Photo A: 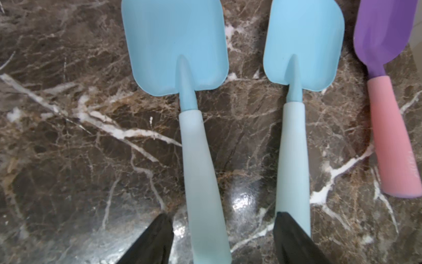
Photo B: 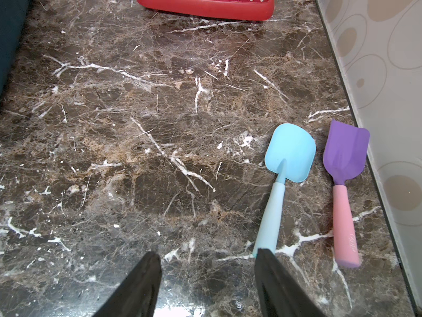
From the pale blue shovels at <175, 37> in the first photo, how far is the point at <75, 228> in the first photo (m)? 0.145 m
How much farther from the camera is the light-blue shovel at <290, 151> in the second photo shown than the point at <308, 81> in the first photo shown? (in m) 0.132 m
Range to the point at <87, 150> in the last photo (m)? 0.260 m
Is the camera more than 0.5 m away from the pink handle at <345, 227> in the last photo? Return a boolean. false
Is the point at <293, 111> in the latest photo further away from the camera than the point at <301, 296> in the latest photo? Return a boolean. true
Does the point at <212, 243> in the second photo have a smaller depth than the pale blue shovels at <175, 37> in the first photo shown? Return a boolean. false
